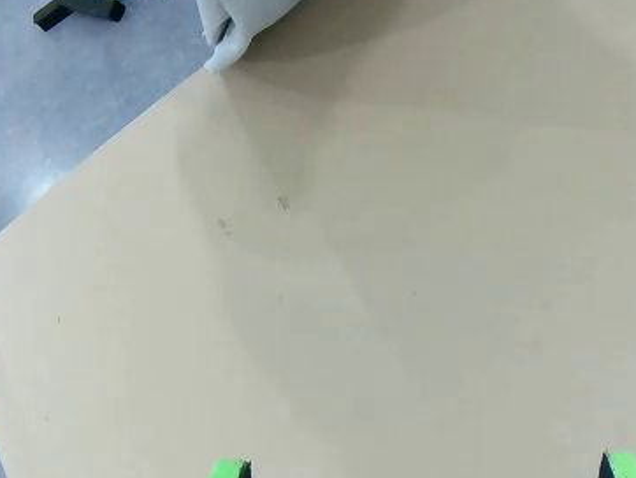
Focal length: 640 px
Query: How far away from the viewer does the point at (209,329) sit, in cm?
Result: Maybe 51.9 centimeters.
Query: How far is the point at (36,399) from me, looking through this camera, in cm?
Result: Its depth is about 55.6 centimeters.
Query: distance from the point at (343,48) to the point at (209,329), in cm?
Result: My estimate is 28.0 centimeters.
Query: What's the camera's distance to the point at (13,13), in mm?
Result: 2275 millimeters from the camera.
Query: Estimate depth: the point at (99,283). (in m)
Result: Roughly 0.572 meters from the viewpoint.
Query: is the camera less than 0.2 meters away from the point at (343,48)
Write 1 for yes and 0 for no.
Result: 0
